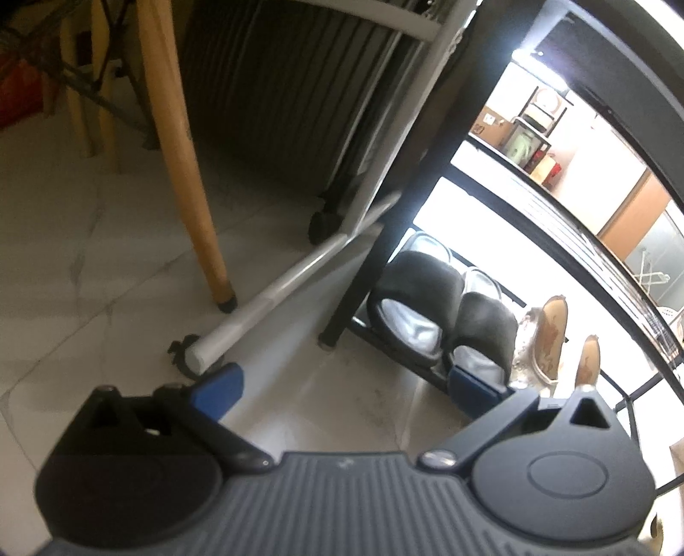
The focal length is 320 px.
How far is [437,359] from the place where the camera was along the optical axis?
14.48 inches

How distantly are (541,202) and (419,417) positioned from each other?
1.201ft

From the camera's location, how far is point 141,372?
281mm

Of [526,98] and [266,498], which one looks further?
[526,98]

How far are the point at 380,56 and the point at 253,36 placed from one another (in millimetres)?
201

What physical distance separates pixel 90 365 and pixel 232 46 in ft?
1.600

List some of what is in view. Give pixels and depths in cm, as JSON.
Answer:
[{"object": "wooden chair leg", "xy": [188, 171], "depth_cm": 23.8}]

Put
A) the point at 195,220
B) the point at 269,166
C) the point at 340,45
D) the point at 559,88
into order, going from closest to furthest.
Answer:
the point at 195,220
the point at 340,45
the point at 269,166
the point at 559,88

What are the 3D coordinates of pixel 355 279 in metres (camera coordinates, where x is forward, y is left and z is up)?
(0.326, -0.010, 0.015)

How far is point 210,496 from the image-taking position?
4.6 cm

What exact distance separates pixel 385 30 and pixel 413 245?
1.115 feet

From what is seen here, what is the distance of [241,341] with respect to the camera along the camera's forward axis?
35.8cm

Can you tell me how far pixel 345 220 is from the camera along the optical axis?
433 mm

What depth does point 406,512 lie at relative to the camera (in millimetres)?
45

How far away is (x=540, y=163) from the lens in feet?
6.935

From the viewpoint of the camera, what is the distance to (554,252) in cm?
22.8

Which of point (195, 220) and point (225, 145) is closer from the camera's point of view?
point (195, 220)

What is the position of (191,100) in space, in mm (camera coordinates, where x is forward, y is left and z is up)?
(452, 282, 355)
